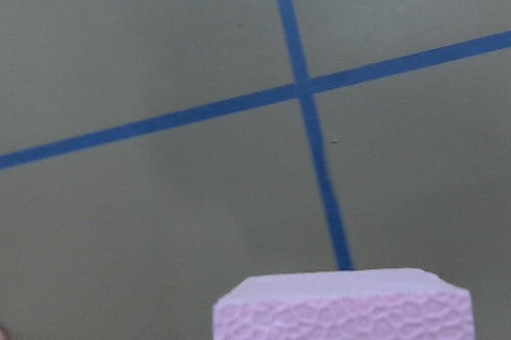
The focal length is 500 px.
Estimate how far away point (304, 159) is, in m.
0.323
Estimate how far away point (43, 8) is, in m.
0.367
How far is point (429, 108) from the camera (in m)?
0.312
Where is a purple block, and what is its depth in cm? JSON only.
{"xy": [380, 335], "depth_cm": 12.2}
